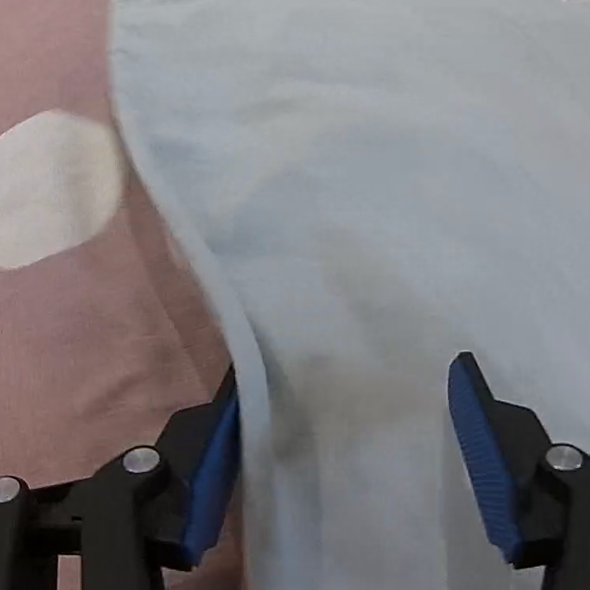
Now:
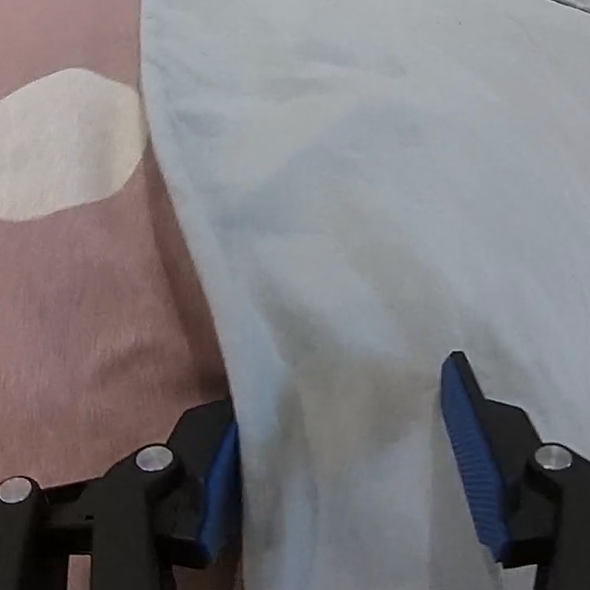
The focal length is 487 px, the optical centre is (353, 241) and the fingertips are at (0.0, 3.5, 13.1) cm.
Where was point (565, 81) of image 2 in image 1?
[537, 71]
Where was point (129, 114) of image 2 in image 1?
[104, 154]
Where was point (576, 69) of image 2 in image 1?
[548, 57]
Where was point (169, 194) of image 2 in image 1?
[162, 219]
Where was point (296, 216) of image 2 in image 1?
[286, 234]
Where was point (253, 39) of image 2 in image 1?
[220, 64]
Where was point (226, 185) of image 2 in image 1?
[213, 210]
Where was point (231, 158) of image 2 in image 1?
[214, 183]
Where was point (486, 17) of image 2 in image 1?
[458, 12]
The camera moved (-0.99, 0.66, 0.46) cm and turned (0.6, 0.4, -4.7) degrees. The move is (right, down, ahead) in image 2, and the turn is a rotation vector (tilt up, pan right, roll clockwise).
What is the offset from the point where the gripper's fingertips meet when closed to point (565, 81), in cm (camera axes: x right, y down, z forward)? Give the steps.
Same point in image 1: (537, 71)
Lens distortion: too large to triangulate
Estimated depth ≈ 25.2 cm
Right of the camera ≈ 12.3 cm
Down from the camera ≈ -9.3 cm
From the fingertips = (right, down, depth) - fingertips = (12.3, -9.3, 25.2) - (0.0, 3.5, 13.1) = (12.3, -12.8, 12.1) cm
Between the fingers? no
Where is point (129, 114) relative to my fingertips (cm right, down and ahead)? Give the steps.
Same point in image 1: (104, 154)
Lens distortion: significant, but it mostly cancels in the depth
With the camera's turn undone = (104, 154) rotated by (-0.6, -0.4, 4.7) degrees = (108, 139)
Parallax in y = 139 - 114 = 25 px
Pixels from centre = 139 - 241 = -102 px
Depth = (focal length * move down - pixels from centre * move ahead) / parallax = (487 * 0.66 - (-102) * 0.46) / 25 = (321.42 - (-46.92)) / 25 = 368.34 / 25 = 14.7 cm
Right of the camera ≈ -7.5 cm
Down from the camera ≈ -4.3 cm
From the fingertips = (right, down, depth) - fingertips = (-7.5, -4.3, 14.7) - (0.0, 3.5, 13.1) = (-7.5, -7.8, 1.6) cm
Between the fingers? no
